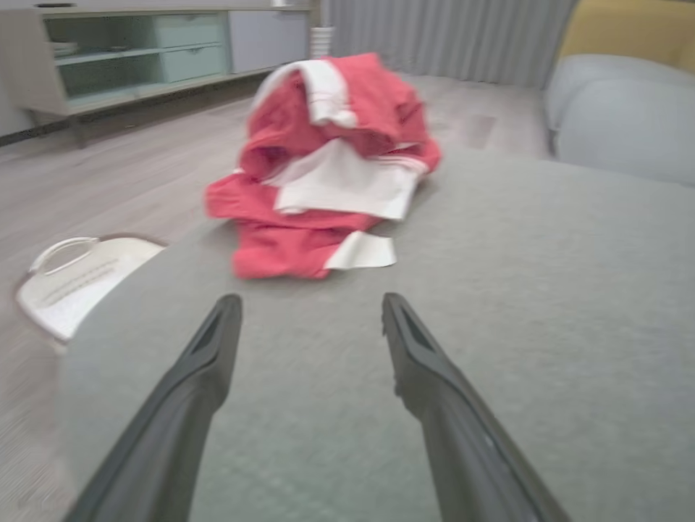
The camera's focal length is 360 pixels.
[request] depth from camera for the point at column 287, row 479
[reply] roughly 14.9cm
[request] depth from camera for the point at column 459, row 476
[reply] roughly 6.1cm
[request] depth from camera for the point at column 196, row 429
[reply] roughly 6.8cm
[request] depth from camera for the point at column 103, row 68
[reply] roughly 145.9cm
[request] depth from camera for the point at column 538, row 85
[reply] roughly 320.2cm
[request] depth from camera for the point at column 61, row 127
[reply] roughly 159.4cm
